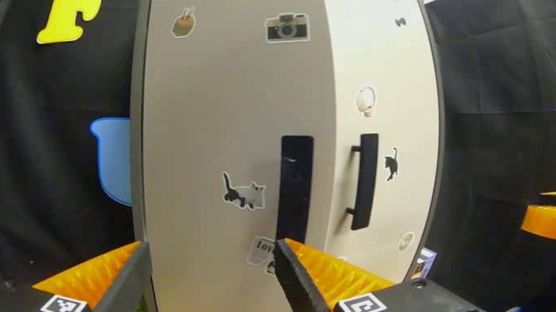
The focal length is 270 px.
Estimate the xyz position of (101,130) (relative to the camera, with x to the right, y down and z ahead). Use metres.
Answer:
(-0.545, -0.076, 0.684)

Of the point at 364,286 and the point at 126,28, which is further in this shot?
the point at 126,28

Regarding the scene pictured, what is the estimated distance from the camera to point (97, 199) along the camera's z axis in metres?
0.70

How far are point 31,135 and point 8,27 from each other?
1.634ft

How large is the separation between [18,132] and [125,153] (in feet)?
1.30

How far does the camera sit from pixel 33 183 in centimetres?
57.5

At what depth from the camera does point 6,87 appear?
48.6 centimetres

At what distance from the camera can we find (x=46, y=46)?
1.796ft

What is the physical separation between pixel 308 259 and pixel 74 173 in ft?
2.74

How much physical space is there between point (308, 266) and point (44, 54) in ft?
3.23

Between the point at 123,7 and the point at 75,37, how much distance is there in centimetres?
21.2

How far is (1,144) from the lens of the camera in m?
0.49

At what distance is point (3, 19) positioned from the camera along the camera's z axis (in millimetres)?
418

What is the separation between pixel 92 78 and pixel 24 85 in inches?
10.38

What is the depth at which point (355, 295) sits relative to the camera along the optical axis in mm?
92

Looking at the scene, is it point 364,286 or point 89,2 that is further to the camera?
point 89,2

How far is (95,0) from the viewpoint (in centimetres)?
60.0

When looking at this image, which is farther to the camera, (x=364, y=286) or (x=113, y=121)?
(x=113, y=121)

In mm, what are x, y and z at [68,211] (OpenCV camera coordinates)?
(-660, 241, 647)

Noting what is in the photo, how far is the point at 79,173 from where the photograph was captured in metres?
0.66

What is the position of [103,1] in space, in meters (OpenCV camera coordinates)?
(-0.586, -0.615, 0.614)
